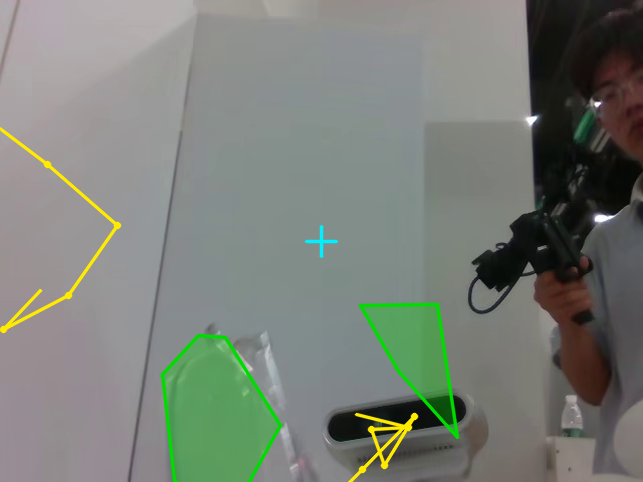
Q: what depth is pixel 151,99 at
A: Looks like 86.8 cm.
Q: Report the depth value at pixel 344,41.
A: I'd estimate 103.1 cm.
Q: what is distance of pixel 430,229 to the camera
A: Roughly 206.1 cm.
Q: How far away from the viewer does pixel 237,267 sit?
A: Close to 90.5 cm.
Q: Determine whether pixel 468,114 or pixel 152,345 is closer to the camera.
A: That's pixel 152,345.
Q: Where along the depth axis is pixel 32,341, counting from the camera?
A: 60.7 cm or so.
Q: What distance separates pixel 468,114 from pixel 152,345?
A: roughly 163.6 cm
